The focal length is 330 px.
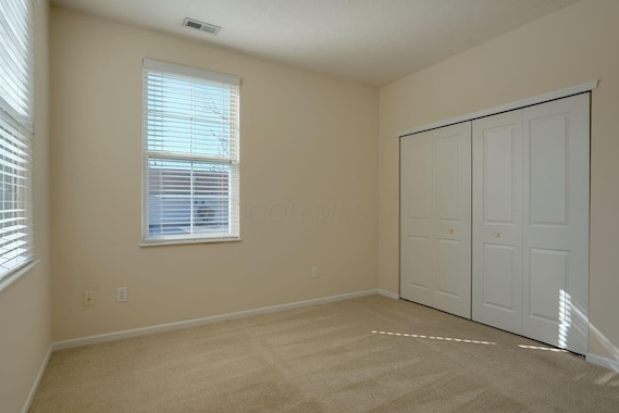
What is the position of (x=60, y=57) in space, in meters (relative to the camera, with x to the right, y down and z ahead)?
(-2.05, -1.23, 2.62)

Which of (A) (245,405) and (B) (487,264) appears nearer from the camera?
(A) (245,405)

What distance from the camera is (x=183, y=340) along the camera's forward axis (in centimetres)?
284

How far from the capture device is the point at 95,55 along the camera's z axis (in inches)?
108

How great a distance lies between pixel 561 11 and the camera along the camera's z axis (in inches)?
110

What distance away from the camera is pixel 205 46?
3.28 m

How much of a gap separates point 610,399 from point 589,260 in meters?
0.99

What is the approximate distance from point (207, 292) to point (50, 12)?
9.05 ft

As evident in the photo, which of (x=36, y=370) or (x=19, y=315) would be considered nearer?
(x=19, y=315)

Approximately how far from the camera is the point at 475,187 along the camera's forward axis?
343 centimetres

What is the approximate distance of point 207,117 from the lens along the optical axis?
329cm

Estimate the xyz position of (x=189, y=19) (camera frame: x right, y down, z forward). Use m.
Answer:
(-1.05, -1.64, 2.83)

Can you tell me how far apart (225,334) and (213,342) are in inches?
7.9

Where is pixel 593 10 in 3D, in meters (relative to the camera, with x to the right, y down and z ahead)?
(2.18, -1.51, 2.61)

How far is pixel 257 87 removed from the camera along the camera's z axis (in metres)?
3.58

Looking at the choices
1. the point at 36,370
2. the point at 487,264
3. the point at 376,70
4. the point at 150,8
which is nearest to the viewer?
the point at 36,370

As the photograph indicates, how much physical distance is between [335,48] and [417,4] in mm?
945

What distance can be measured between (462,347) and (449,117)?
2339 millimetres

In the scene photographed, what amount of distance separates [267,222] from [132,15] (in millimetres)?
2275

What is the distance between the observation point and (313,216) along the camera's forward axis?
400 centimetres

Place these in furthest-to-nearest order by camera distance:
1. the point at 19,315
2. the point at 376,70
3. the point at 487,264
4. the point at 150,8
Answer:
the point at 376,70 → the point at 487,264 → the point at 150,8 → the point at 19,315

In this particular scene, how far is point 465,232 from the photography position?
11.6 ft

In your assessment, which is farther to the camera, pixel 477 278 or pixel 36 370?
pixel 477 278
